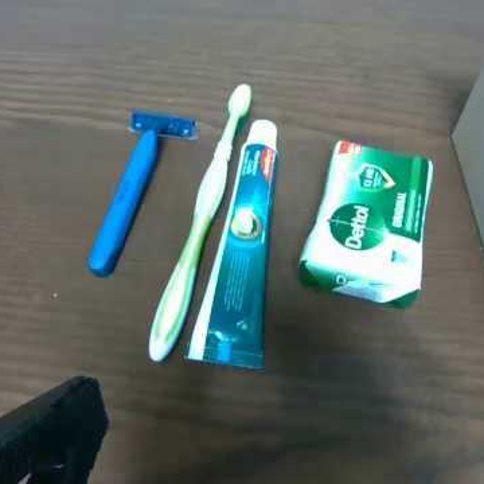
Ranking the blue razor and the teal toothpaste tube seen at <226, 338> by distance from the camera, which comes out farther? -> the blue razor
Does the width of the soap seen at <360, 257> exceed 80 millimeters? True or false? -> false
